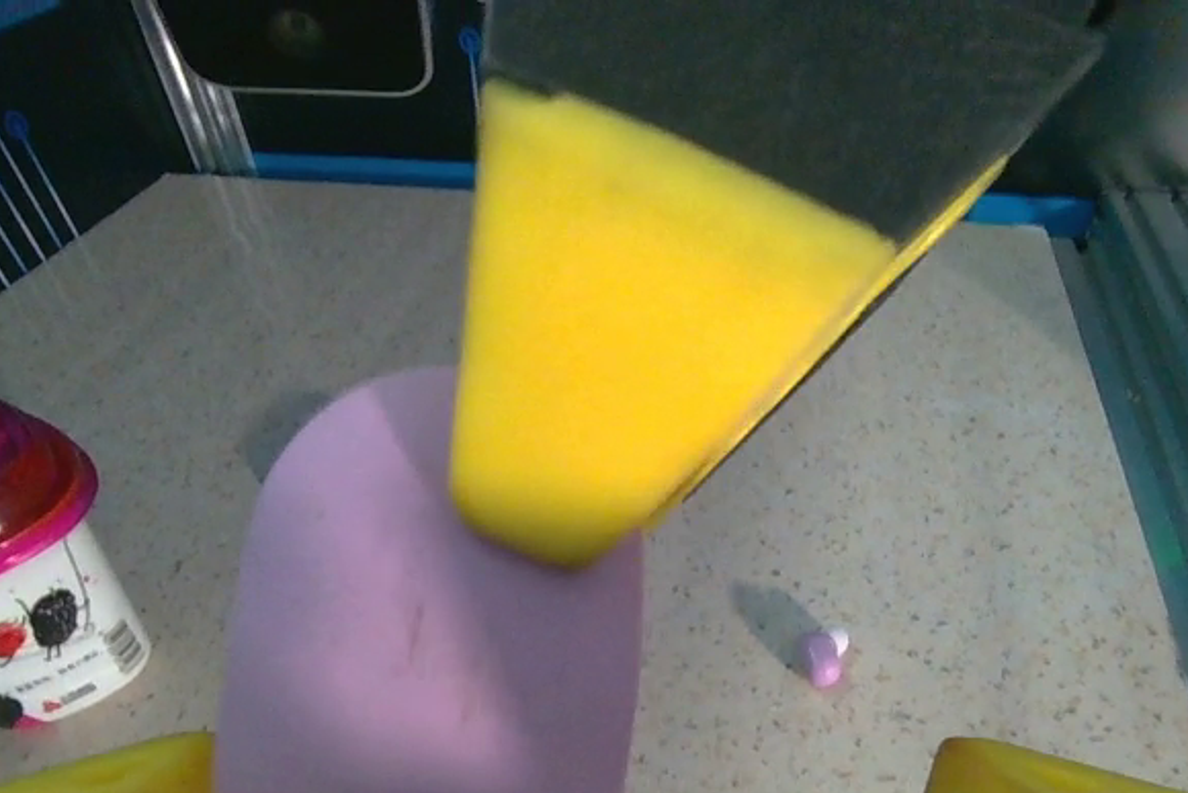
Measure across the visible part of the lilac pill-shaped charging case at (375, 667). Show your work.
Physical size ≈ 3.9 cm
Endpoints: (227, 650), (636, 699)
Apparent size = √((636 − 227)² + (699 − 650)²) = 412 px
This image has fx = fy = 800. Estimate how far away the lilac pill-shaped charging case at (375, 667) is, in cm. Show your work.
Depth = focal length × physical size ÷ apparent size = 800 × 3.9 ÷ 412 = 7.6 cm
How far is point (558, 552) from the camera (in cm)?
7.2
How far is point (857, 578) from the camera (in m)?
0.335
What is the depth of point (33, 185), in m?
0.576
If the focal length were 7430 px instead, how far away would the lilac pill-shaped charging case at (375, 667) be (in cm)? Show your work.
Depth = focal length × physical size ÷ apparent size = 7430 × 3.9 ÷ 412 = 70.3 cm
